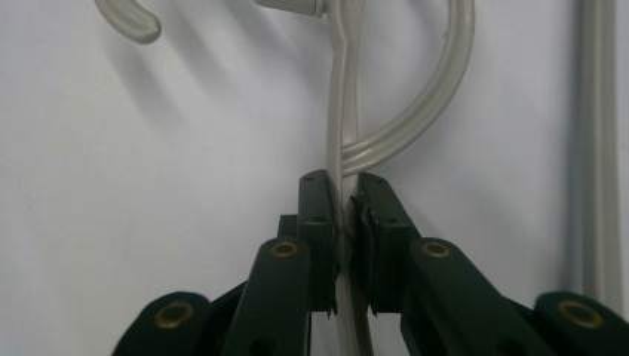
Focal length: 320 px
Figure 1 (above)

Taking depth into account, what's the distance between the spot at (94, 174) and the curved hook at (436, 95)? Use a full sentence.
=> The real-world distance between the spot at (94, 174) and the curved hook at (436, 95) is approximately 12.7 cm.
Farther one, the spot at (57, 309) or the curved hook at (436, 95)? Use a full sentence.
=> Of the spot at (57, 309) and the curved hook at (436, 95), the one farther from the camera is the spot at (57, 309).
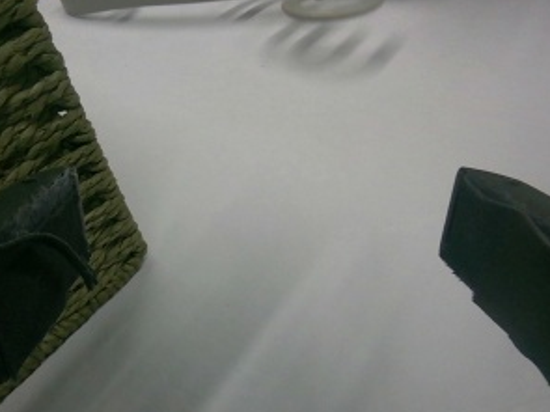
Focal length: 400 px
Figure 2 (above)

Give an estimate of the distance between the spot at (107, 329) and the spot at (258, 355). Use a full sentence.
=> The Euclidean distance from the spot at (107, 329) to the spot at (258, 355) measures 5.6 cm.
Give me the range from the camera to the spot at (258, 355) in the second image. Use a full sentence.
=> The camera is separated from the spot at (258, 355) in the second image by 13.5 cm.
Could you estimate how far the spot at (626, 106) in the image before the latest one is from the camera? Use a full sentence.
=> The range from the camera to the spot at (626, 106) in the image before the latest one is 10.5 cm.
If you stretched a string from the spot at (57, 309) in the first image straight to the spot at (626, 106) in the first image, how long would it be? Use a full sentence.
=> The actual distance between the spot at (57, 309) in the first image and the spot at (626, 106) in the first image is close to 20.8 cm.
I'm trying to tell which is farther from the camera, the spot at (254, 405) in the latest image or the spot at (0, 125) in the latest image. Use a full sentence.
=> Of the spot at (254, 405) in the latest image and the spot at (0, 125) in the latest image, the one sitting further away is the spot at (254, 405) in the latest image.
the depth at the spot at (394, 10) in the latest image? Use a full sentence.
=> The camera is separated from the spot at (394, 10) in the latest image by 32.0 cm.
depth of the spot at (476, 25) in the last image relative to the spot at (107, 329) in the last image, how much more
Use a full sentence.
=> Depth-wise, the spot at (476, 25) in the last image exceeds the spot at (107, 329) in the last image by 15.4 cm.
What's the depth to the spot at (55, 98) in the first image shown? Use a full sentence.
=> Looking through the camera, the spot at (55, 98) in the first image shown is about 13.2 cm away.
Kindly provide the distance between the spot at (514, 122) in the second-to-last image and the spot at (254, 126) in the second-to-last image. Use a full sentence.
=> The straight-line distance between the spot at (514, 122) in the second-to-last image and the spot at (254, 126) in the second-to-last image is 10.0 cm.
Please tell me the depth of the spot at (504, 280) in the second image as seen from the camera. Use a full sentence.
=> The distance from the camera to the spot at (504, 280) in the second image comes out to 8.0 cm.
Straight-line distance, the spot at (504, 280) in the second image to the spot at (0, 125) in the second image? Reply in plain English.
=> Straight-line distance, the spot at (504, 280) in the second image to the spot at (0, 125) in the second image: 11.8 cm.
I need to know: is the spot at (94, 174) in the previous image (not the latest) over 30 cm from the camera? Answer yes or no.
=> no
